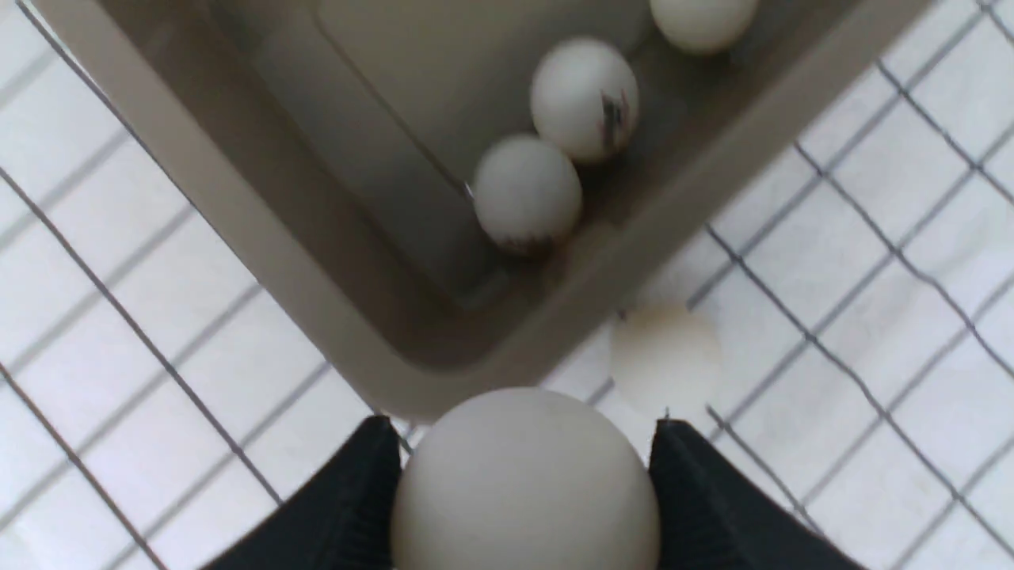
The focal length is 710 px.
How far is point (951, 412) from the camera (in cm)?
27.3
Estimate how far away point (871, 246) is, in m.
0.280
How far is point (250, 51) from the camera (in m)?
0.279
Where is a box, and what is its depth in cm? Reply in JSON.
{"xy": [423, 138], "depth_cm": 27.6}
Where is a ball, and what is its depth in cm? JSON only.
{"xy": [527, 492], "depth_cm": 9.6}
